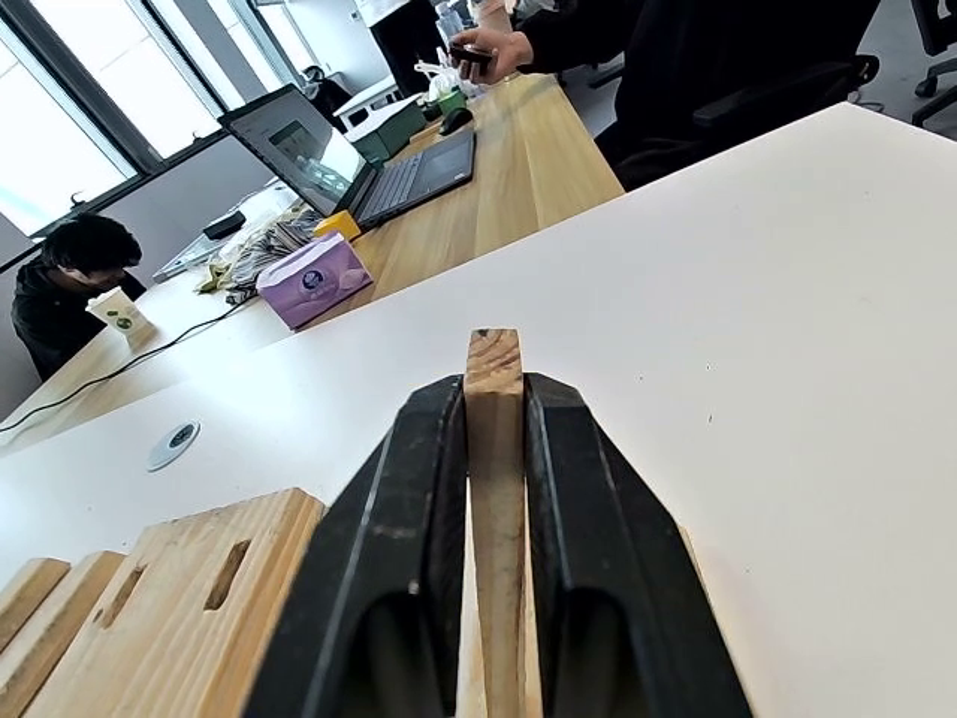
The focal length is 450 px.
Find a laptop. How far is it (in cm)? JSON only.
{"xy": [280, 127], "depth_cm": 82.4}
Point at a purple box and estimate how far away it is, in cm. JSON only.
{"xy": [323, 272], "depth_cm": 56.5}
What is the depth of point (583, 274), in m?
0.361
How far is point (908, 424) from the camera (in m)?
0.180
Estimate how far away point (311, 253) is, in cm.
58.6
